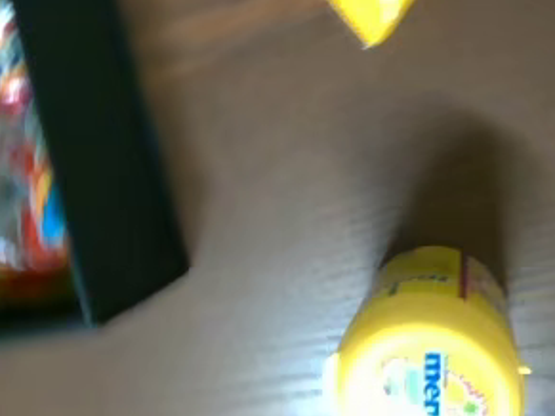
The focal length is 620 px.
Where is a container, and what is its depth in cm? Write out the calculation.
Pixel: (426, 365)
Edges: (342, 341), (517, 358)
Size in the image = √((517 - 342)² + (358 - 341)²) = 176 px
Physical size ≈ 5.0 cm
Depth = focal length × physical size / size in the image = 620 × 5.0 / 176 = 17.6 cm
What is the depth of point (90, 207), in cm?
23.9
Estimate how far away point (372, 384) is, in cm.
17.9
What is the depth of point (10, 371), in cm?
33.7
